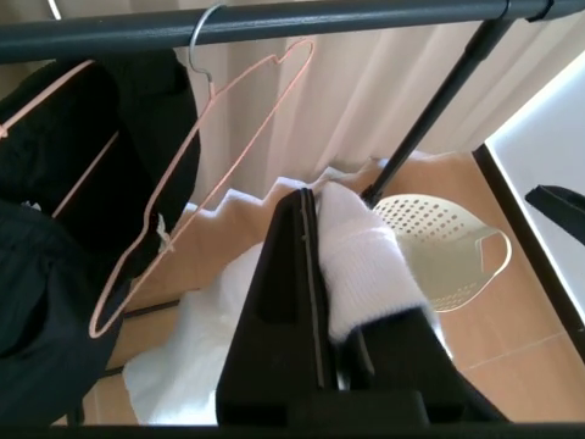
> Which lies at the greater depth: pixel column 556, row 274 or pixel column 20, row 367?
Pixel column 556, row 274
> Need depth of pixel column 547, row 385 from the camera. Give it in inches.
54.4 inches
> Give me the range from the camera to pixel column 536, row 110. Give it in inches.
54.0 inches
> Checking: how far is pixel column 564, row 27 from my camera right now, in inches?
41.8 inches
> What's the spatial distance between pixel column 20, row 367 and pixel column 250, row 81, in inches?
29.1 inches
> Find the depth of pixel column 333, row 81. Give it in inches.
41.3 inches
> dist pixel column 556, row 274 to pixel column 564, row 27, in inches?
33.0 inches
> distance from camera to pixel column 250, row 81, in inches?
37.4 inches
